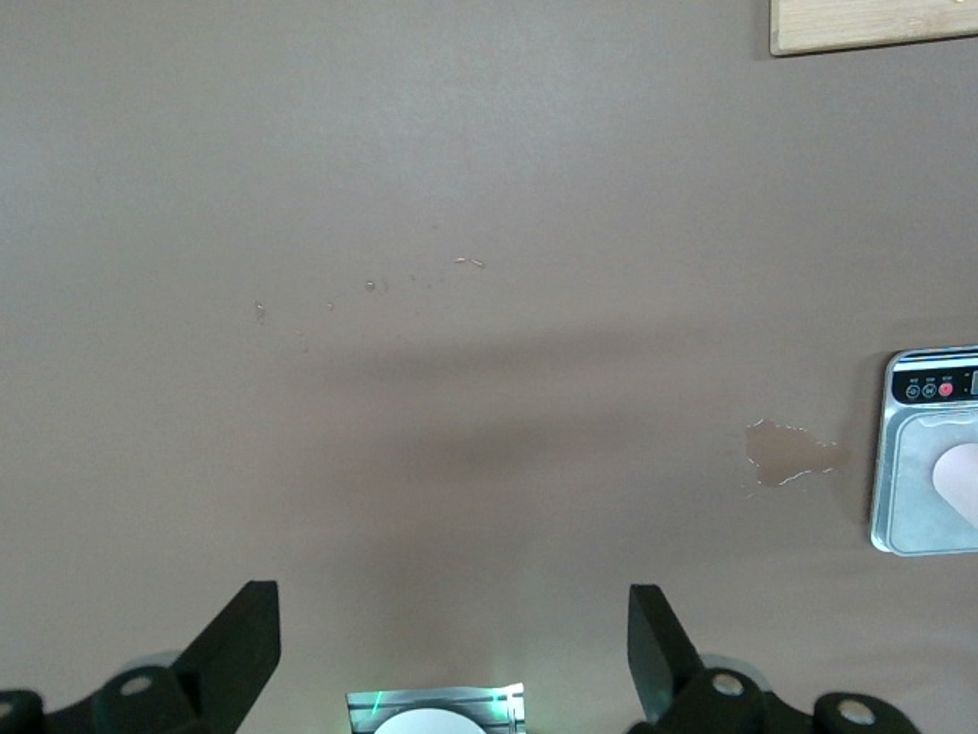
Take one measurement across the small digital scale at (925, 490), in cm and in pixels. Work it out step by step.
Real size ≈ 19.6 cm
Edges: (924, 350), (924, 554)
Apparent size = 554 − 350 = 204 px
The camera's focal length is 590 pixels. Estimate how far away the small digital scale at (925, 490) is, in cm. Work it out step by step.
Depth = focal length × real size / apparent size = 590 × 19.6 / 204 = 56.7 cm
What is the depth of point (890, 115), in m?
0.48
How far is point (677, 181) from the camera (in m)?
0.50
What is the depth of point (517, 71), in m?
0.47
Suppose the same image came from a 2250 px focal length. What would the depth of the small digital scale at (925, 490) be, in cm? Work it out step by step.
Depth = focal length × real size / apparent size = 2250 × 19.6 / 204 = 216.2 cm
